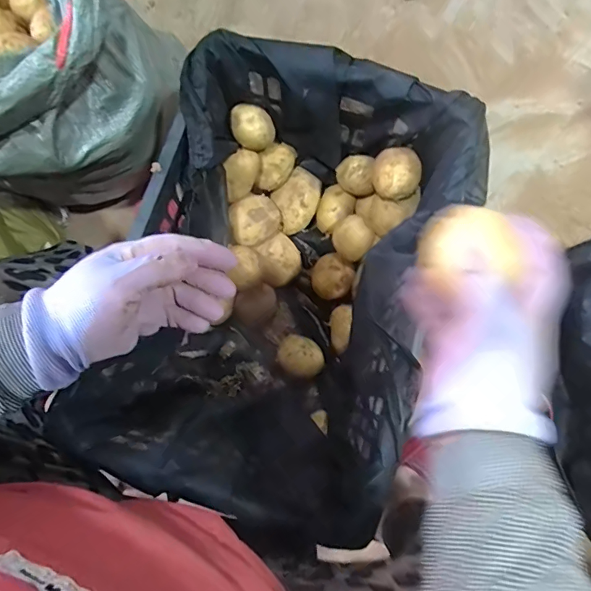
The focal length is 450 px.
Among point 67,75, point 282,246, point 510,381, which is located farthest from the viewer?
point 282,246

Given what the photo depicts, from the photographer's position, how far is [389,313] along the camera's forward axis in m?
0.473

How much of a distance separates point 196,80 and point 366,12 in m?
0.515

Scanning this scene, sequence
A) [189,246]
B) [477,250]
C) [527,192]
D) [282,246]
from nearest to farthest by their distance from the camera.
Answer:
1. [477,250]
2. [189,246]
3. [282,246]
4. [527,192]

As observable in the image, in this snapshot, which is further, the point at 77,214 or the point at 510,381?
the point at 77,214

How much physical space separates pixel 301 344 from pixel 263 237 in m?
0.172

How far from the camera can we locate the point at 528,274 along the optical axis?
0.298m

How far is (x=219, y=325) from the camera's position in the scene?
72.7 cm

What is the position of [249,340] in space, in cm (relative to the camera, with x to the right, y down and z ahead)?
(-7.5, 7.4, 73.1)

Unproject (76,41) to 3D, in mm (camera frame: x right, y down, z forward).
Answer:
(-220, -256, 449)

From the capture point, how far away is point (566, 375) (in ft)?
1.717

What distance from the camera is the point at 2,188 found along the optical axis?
0.748 meters

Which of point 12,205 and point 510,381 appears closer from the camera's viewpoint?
point 510,381

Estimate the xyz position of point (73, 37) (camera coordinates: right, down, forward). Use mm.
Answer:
(-222, -258, 447)

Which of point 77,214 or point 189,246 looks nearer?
point 189,246

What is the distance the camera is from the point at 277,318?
0.733 metres

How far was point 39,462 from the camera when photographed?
0.415m

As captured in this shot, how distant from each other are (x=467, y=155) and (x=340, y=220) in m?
0.230

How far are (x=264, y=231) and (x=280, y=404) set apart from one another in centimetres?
25.3

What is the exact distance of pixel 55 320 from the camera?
1.001 ft

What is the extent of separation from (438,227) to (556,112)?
2.221 ft

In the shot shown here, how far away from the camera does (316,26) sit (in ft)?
2.866

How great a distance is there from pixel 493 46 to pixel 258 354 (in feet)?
2.309
